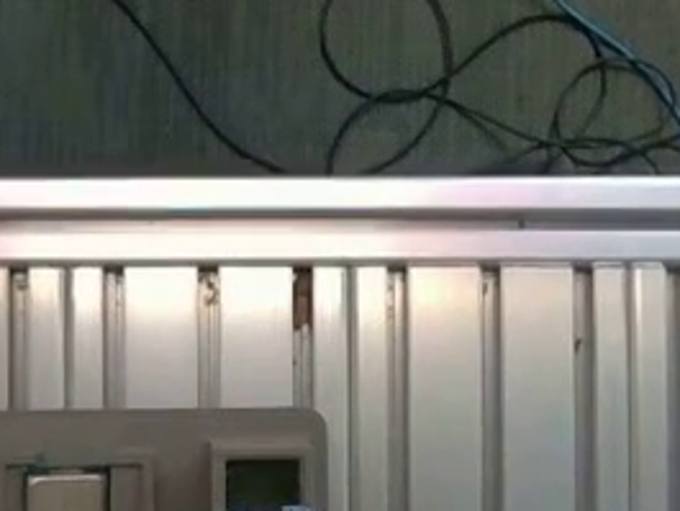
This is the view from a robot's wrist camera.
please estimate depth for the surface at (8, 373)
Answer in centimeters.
About 41.7 centimeters.
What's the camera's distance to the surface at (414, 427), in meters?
About 0.432 meters.
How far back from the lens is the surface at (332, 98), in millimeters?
About 1314 millimeters.
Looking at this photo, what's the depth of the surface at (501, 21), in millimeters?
About 1351 millimeters.
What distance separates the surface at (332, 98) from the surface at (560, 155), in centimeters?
About 29.6 centimeters.
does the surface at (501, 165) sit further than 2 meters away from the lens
Nope.
